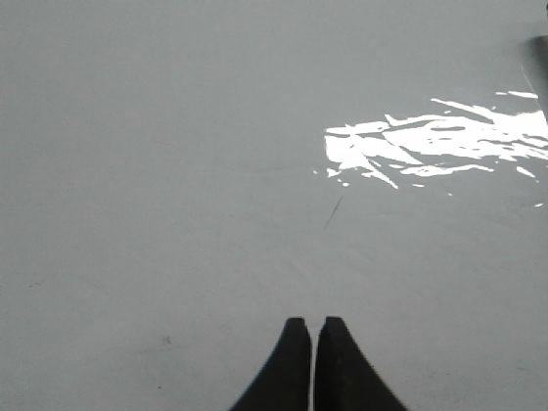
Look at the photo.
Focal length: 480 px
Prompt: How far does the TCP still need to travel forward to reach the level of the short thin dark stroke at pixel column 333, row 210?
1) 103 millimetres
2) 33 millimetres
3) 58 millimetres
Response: 1

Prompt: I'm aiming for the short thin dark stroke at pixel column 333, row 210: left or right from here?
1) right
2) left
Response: 1

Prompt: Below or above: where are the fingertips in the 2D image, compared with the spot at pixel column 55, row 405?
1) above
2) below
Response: 1

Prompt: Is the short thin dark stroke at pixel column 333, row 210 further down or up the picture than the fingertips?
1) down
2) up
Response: 2

